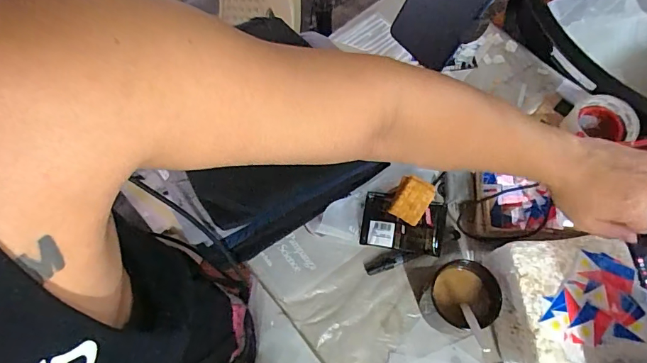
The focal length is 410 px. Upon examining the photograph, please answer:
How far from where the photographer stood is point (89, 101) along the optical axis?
16.9 cm

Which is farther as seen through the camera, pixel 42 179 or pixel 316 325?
pixel 316 325

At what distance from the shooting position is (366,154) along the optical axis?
33.1 centimetres

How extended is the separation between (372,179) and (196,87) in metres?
0.448

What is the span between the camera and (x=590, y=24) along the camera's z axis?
0.849m

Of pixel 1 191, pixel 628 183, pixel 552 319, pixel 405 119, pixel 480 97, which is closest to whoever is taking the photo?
pixel 1 191

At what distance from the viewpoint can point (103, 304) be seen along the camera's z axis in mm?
255

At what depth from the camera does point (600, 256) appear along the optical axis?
47.2 centimetres

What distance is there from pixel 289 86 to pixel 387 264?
39.9cm

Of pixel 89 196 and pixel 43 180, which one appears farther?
pixel 89 196

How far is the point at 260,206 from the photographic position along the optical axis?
440 mm

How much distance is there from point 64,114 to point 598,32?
101.4 centimetres

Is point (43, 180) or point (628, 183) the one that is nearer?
point (43, 180)

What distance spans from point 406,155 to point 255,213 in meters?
0.178

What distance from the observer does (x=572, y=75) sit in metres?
0.707

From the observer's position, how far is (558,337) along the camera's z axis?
17.44 inches

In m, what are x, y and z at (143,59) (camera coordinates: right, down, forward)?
(-0.079, -0.054, 0.181)

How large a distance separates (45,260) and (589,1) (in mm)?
989

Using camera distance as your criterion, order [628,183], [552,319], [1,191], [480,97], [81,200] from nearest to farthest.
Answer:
[1,191] < [81,200] < [480,97] < [628,183] < [552,319]

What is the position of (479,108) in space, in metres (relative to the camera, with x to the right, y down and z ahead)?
(0.130, -0.060, 0.343)

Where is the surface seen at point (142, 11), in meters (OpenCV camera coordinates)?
(-0.083, -0.078, 0.189)

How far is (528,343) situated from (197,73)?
44.9 centimetres

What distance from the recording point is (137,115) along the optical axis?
7.28 inches
